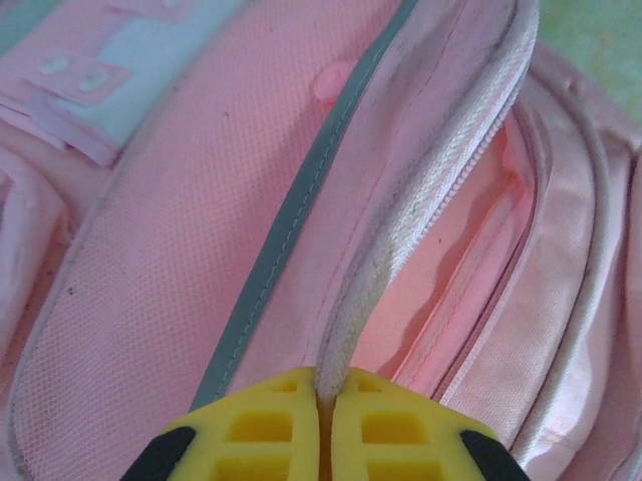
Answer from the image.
what is distance between the spot at pixel [71, 266] and the spot at pixel [258, 144]
[1] 3 cm [2] 2 cm [3] 9 cm [4] 5 cm
Answer:
[3] 9 cm
Please tell me the depth of the spot at pixel [534, 307] as seen from the camera.
[1] 13 cm [2] 6 cm
Answer:
[1] 13 cm
How far back from the lens is the spot at pixel [258, 144]?
[1] 14 cm [2] 45 cm [3] 80 cm [4] 25 cm
Answer:
[1] 14 cm
Tell me whether the spot at pixel [453, 305] is closer to the camera than the spot at pixel [71, 266].
[1] Yes [2] No
Answer:
[1] Yes
